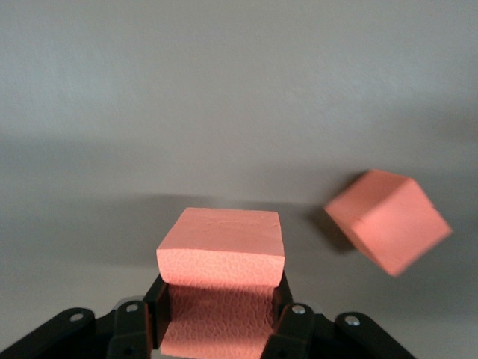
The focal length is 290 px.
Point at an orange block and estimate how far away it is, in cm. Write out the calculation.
Pixel: (385, 215)
Edge pixels: (358, 180), (419, 256)
Apparent size = √((419 - 358)² + (256 - 180)²) = 97 px
Real size ≈ 8.3 cm
Distance from the camera = focal length × real size / apparent size = 290 × 8.3 / 97 = 24.8 cm
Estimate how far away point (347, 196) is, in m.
0.278
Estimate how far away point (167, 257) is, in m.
0.130
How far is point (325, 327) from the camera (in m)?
0.111
